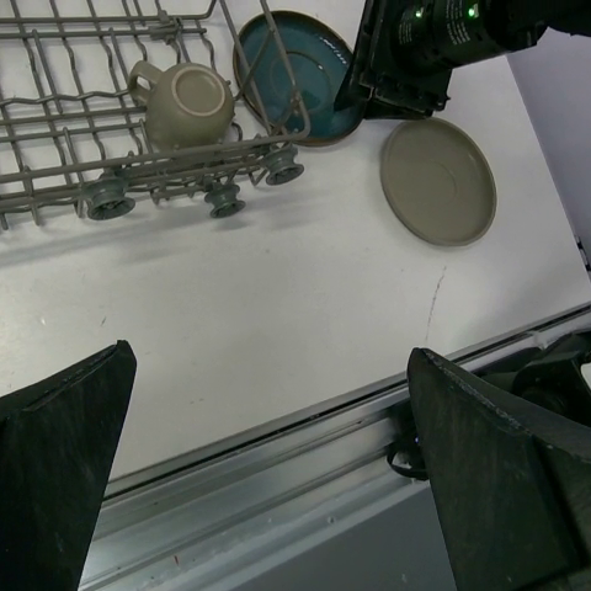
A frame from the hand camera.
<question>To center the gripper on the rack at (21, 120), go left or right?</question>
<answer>left</answer>
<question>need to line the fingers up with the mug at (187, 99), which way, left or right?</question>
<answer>left</answer>
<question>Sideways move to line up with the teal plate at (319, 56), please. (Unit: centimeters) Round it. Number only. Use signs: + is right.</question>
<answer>3</answer>
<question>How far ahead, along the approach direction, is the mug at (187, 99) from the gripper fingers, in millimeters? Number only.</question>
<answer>251</answer>
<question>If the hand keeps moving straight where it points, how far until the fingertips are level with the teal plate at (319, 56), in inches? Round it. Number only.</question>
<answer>16</answer>
